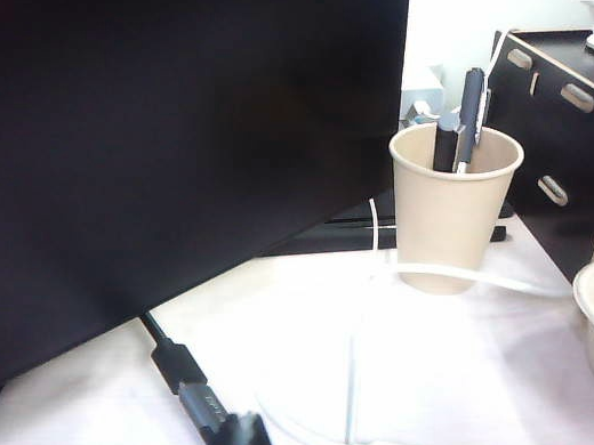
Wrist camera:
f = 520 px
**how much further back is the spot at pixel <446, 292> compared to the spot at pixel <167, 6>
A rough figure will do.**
Approximately 13 cm.

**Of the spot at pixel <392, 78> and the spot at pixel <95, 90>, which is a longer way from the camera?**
The spot at pixel <392, 78>.

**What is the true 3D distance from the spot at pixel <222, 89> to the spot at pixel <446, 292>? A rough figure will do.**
Approximately 19 cm.

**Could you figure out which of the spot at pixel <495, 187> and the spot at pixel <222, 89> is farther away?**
The spot at pixel <495, 187>.

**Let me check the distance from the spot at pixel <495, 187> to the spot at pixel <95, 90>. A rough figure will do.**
Approximately 21 cm.

